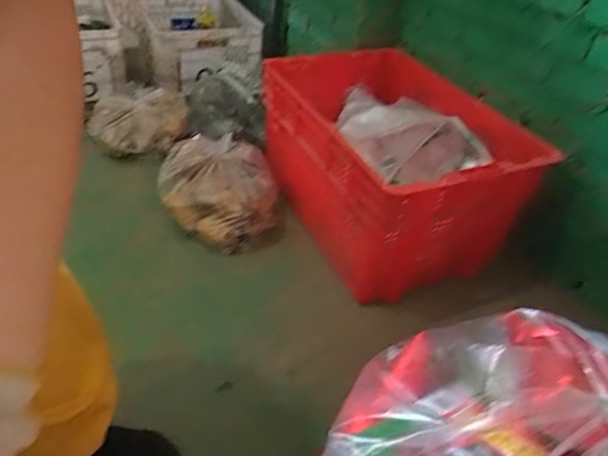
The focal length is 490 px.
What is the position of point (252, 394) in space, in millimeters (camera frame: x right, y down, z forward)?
(-90, 290, 858)

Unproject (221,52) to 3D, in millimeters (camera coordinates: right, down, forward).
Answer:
(-264, -559, 1558)

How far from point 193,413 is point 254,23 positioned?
48.84 inches

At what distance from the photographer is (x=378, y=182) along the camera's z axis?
0.82 metres

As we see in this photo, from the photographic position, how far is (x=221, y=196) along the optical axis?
1.07 meters

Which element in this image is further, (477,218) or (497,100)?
(497,100)

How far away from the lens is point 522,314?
2.053 ft

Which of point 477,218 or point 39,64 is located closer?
point 39,64

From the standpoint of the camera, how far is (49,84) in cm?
23.7

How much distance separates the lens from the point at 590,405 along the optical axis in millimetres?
498

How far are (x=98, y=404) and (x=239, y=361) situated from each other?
12.53 inches

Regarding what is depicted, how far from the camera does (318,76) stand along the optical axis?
4.457 feet

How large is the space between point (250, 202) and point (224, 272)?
163 millimetres

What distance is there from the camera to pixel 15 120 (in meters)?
0.24

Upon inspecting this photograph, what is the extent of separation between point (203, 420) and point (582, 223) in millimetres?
837

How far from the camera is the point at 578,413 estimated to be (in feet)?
1.64

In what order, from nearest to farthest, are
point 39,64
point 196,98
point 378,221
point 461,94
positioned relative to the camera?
point 39,64, point 378,221, point 461,94, point 196,98

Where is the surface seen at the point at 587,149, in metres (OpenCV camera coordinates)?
(0.585, -0.163, 1.051)

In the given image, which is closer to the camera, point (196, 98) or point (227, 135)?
point (227, 135)

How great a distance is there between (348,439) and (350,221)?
0.51 metres

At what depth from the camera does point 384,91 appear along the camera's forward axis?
1.32 m

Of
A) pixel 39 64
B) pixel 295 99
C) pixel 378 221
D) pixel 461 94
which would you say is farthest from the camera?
pixel 461 94

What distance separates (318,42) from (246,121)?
34.7cm
